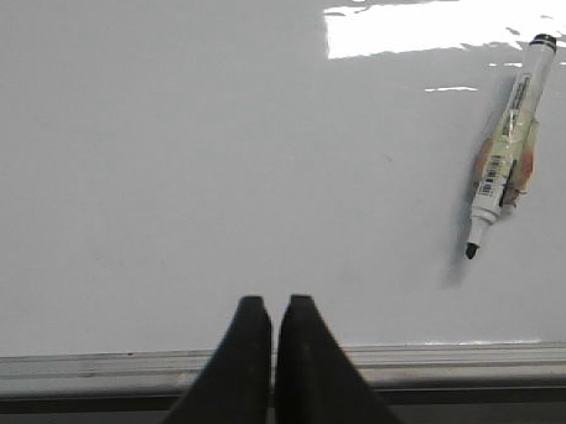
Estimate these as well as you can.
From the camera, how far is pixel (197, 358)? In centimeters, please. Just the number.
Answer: 31.8
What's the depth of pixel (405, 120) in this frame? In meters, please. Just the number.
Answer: 0.358
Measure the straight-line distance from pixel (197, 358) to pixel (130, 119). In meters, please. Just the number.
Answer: 0.141
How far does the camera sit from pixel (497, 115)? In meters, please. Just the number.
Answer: 0.360
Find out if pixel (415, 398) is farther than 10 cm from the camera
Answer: Yes.
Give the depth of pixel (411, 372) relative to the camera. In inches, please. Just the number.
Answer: 12.6
